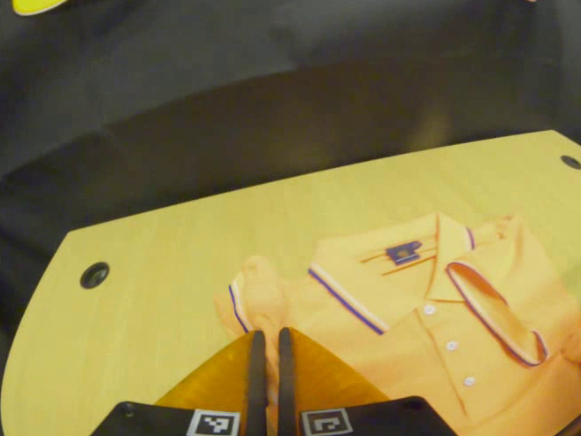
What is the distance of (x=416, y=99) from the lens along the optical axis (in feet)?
1.319

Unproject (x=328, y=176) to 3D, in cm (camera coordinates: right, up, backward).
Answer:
(6.3, 7.7, -45.6)

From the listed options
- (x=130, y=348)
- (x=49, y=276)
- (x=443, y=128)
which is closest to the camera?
(x=130, y=348)

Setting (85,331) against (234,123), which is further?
(234,123)

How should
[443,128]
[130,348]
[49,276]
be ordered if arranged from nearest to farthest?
[130,348] < [49,276] < [443,128]

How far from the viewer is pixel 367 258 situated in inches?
10.81

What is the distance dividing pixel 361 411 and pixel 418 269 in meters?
0.218

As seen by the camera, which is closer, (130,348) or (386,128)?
(130,348)

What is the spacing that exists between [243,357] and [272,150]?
0.390 m

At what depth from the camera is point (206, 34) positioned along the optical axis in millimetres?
311

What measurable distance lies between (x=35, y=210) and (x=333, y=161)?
636 mm

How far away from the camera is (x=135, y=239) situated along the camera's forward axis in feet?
1.302

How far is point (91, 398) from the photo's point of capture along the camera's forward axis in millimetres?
178

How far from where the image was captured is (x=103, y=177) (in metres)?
0.423

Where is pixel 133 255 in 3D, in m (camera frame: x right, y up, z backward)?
(-0.229, -0.064, -0.368)

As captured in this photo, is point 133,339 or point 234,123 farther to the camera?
point 234,123

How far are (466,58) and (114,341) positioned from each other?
705mm

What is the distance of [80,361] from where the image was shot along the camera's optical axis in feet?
0.715

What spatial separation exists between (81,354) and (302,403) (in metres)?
0.312

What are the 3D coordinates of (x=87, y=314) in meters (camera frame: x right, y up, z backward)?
(-0.261, -0.146, -0.278)

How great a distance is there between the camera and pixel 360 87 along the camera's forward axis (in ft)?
1.260

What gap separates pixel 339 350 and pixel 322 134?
364mm

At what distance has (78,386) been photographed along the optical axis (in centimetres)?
18.8
